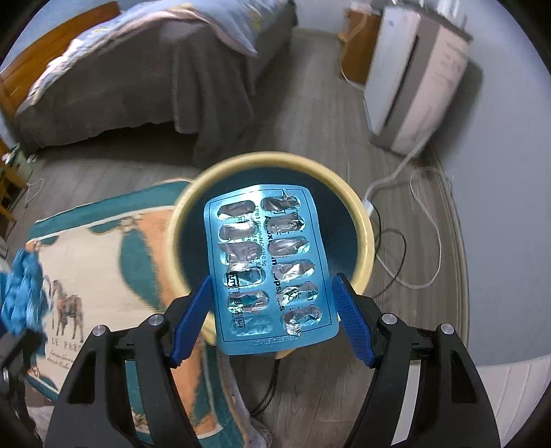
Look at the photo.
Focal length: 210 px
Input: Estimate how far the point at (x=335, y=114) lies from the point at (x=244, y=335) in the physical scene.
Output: 94.5 cm.
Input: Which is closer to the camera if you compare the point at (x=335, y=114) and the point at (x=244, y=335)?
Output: The point at (x=244, y=335).
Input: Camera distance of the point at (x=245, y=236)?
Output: 11.5 cm.
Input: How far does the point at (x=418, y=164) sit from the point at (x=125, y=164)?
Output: 116.7 cm.
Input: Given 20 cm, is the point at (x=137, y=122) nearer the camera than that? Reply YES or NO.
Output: NO.
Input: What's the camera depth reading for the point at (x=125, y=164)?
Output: 66.2 cm.
